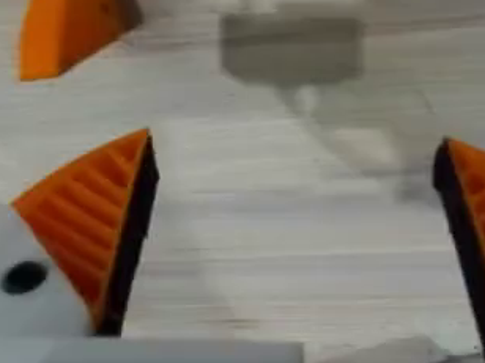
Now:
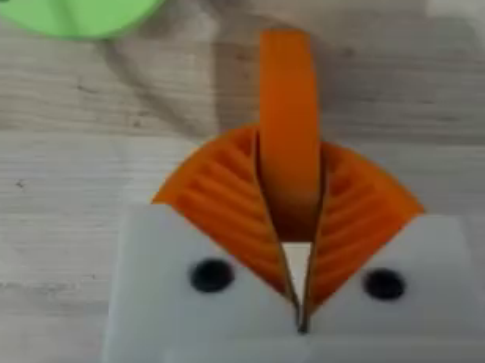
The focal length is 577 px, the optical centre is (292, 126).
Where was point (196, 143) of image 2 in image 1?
hidden
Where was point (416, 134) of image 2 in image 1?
[214, 39]
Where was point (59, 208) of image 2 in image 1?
out of view
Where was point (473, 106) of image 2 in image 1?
[249, 9]
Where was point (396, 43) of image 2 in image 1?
out of view
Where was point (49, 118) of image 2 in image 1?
out of view
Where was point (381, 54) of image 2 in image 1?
out of view
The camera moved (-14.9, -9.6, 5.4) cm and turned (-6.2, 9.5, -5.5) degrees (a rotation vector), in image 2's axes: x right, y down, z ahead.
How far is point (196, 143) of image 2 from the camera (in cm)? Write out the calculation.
Same point in image 1: hidden, so can't triangulate
Depth ≈ 26.1 cm
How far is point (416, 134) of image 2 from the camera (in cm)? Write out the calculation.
Same point in image 1: (214, 39)
Lens distortion: small
Corrected for the turn = (214, 39) rotated by (6.2, -9.5, 5.5) degrees = (123, -43)
Disparity in x = 123 - 416 = -293 px
Pixels from centre = 123 - 292 = -169 px
Depth = (focal length · move right - pixels from centre · move ahead) / disparity = (577 · (-14.9) - (-169) · 5.4) / (-293) = (-8597.3 - (-912.6)) / (-293) = -7684.7 / (-293) = 26.2 cm
